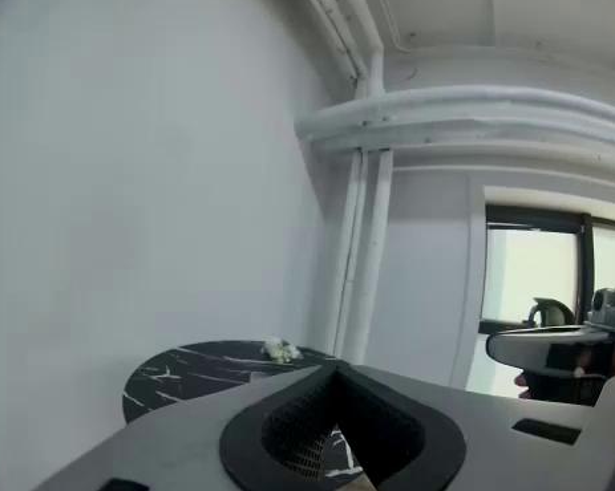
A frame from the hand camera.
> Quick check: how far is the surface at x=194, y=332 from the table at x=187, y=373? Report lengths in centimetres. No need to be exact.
26 cm
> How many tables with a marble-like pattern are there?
Just one
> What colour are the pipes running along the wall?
White
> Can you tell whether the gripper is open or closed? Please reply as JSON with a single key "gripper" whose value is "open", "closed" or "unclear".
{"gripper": "unclear"}
